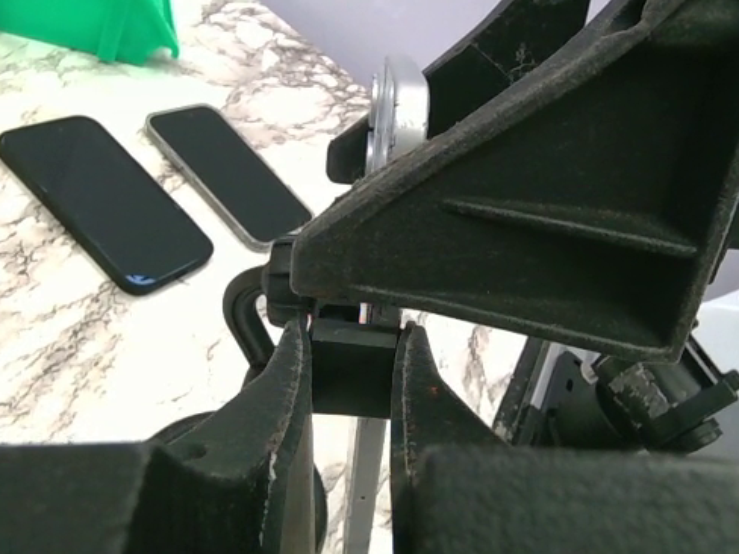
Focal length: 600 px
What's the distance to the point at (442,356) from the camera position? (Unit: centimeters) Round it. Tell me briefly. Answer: From the lens, the point at (442,356) is about 49 cm away.
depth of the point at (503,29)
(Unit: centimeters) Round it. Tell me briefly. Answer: The point at (503,29) appears at a camera distance of 18 cm.
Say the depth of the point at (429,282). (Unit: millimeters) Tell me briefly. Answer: The camera is separated from the point at (429,282) by 125 mm.
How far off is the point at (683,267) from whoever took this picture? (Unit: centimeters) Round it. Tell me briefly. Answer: From the viewpoint of this photo, the point at (683,267) is 11 cm away.
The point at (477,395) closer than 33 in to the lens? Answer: Yes.
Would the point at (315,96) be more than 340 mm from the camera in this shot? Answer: Yes.
